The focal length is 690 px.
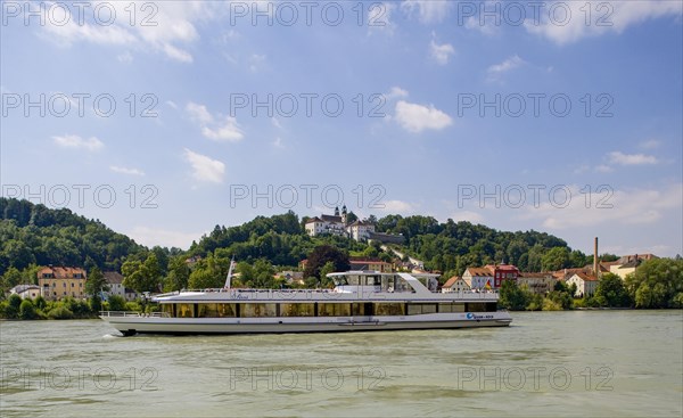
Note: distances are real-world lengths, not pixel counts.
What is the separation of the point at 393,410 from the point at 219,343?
18.1 m

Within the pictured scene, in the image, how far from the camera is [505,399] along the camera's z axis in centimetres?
1700

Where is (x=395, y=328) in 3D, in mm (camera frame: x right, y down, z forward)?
(3105, 6863, 39844)

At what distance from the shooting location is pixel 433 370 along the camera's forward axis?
22.2 meters

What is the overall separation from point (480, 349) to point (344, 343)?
21.2ft

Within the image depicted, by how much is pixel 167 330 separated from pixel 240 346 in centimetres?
728

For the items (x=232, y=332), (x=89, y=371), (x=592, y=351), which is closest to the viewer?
(x=89, y=371)

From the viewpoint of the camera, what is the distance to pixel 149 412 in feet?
51.4

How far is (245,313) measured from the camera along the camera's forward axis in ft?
125

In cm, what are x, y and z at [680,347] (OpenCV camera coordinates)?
(1523, 624, 3120)

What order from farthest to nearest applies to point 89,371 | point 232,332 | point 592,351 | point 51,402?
point 232,332 → point 592,351 → point 89,371 → point 51,402

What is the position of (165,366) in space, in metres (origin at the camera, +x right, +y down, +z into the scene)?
(-6.04, 5.39, 23.83)

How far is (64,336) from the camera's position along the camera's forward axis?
38.0 m

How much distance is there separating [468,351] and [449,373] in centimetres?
698

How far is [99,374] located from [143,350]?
7381 mm

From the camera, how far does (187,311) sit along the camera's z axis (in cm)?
3719

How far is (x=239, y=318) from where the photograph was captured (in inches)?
1476

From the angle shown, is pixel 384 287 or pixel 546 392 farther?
pixel 384 287

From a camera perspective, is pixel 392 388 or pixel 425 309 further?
pixel 425 309

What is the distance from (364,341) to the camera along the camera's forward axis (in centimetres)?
3347

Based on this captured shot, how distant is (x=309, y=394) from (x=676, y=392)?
984 cm

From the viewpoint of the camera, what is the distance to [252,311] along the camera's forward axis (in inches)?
1505

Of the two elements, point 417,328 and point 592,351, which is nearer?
point 592,351
